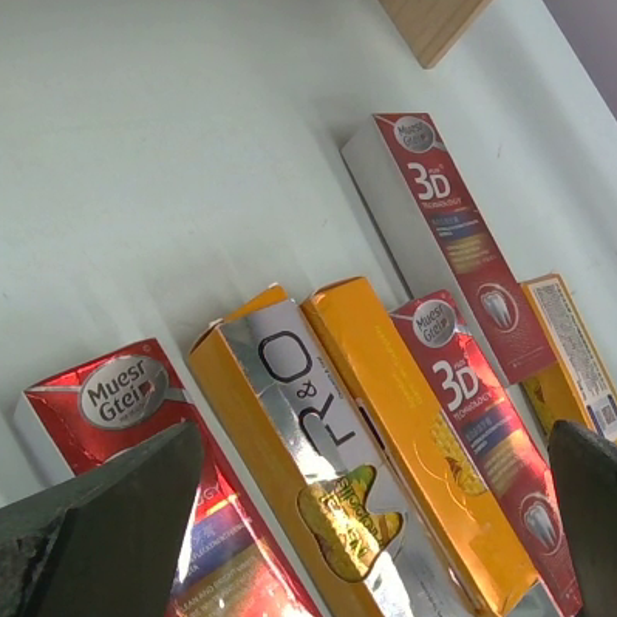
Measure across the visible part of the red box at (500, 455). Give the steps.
Real size ≈ 19.6 cm
Edge pixels: (423, 297), (577, 611)
Size in the image = √((577 - 423)² + (611 - 297)²) = 350 px
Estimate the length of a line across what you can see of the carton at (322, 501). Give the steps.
Real size ≈ 5.8 cm
Edge pixels: (282, 525), (386, 465)
Size in the image = √((386 - 282)² + (525 - 465)²) = 120 px
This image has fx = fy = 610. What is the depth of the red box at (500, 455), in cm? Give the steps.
Depth = focal length · real size / size in the image = 610 · 19.6 / 350 = 34.2 cm
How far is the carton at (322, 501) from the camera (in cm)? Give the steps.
Depth = focal length · real size / size in the image = 610 · 5.8 / 120 = 29.5 cm
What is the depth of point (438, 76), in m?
0.516
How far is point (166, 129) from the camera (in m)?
0.341
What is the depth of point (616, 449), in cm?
12.3
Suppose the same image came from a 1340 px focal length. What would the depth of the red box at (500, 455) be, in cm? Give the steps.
Depth = focal length · real size / size in the image = 1340 · 19.6 / 350 = 75.0 cm
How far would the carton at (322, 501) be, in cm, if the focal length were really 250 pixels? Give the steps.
Depth = focal length · real size / size in the image = 250 · 5.8 / 120 = 12.1 cm
